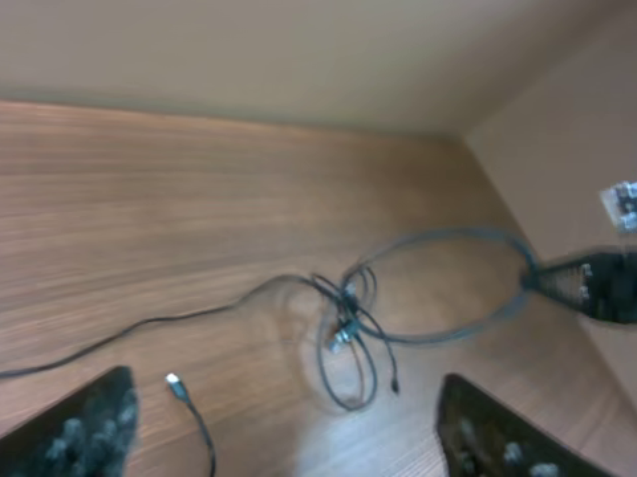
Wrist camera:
Operator: Quick one: the surface at (441,168) nearer the lens than the surface at (252,208)? (yes/no)
Robot: no
Operator: What depth does the camera see the surface at (368,355) at? Roughly is fine. Spell it out.
Robot: twenty-two inches
Operator: How far from the camera would you say the surface at (59,224) is? Roughly is fine. Spell it out.
Robot: sixteen inches
Operator: Checking: how far is the surface at (51,143) from my camera right now? Roughly is fine. Spell it out.
Robot: seventeen inches
